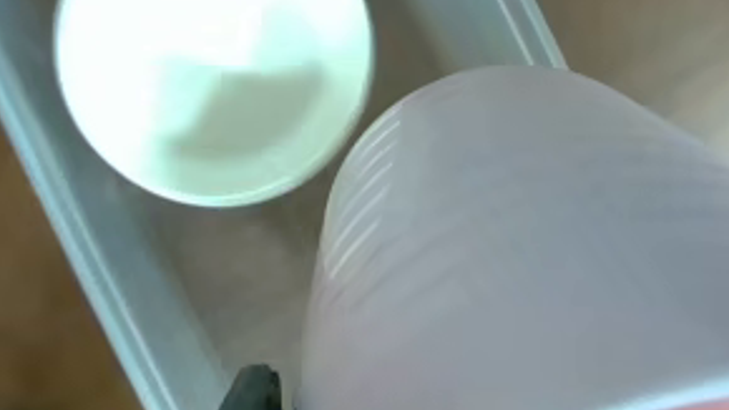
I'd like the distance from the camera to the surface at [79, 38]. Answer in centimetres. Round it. 30
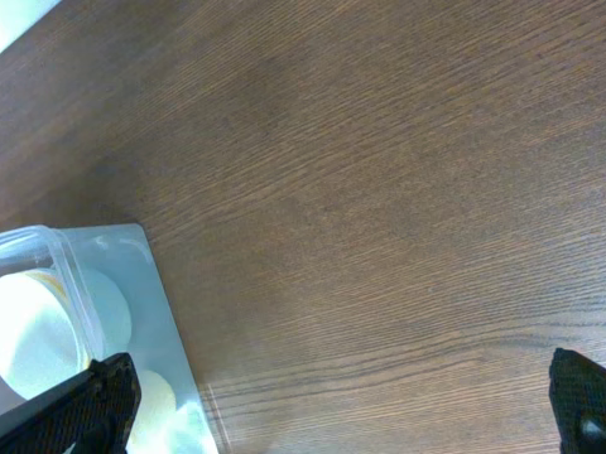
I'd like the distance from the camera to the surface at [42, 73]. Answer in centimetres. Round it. 42
